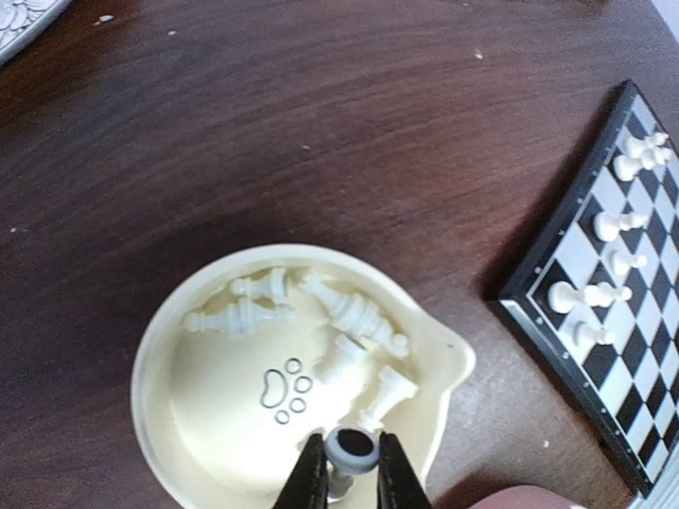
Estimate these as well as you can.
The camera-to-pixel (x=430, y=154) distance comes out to 19.0 cm.
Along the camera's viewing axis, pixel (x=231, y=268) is 12.6 cm out.
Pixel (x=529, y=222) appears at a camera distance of 20.1 cm.
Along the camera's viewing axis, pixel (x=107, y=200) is 15.0 cm out.
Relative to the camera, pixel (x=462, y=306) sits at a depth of 18.5 cm.
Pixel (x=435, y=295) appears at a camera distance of 18.2 cm.
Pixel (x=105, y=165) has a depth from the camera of 15.0 cm.
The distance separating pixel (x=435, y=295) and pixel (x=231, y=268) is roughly 10.6 cm.
